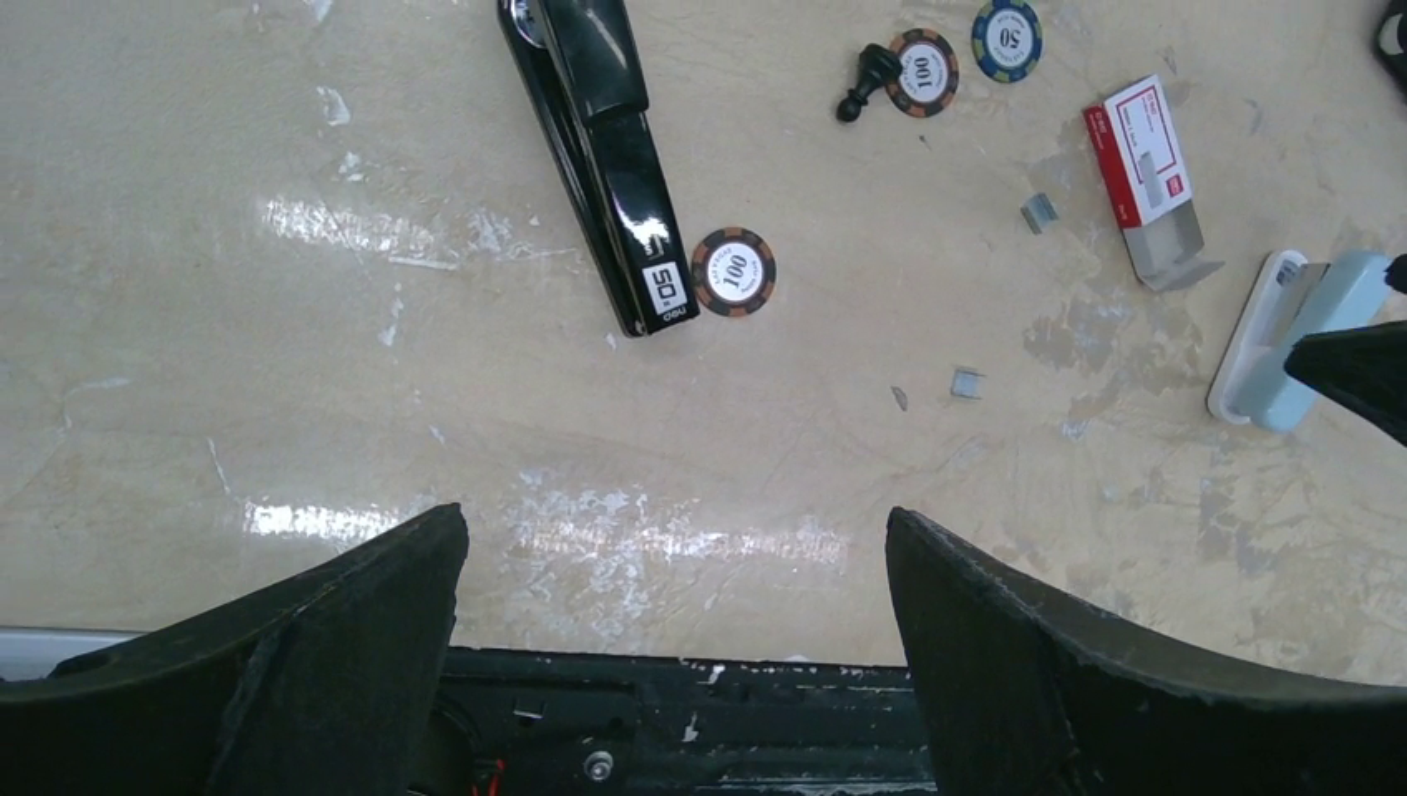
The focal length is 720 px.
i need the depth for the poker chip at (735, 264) 12.6 inches
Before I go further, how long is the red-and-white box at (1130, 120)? 2.6 inches
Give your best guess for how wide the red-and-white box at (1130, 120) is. 1.6 inches
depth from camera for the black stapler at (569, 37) 9.0 inches
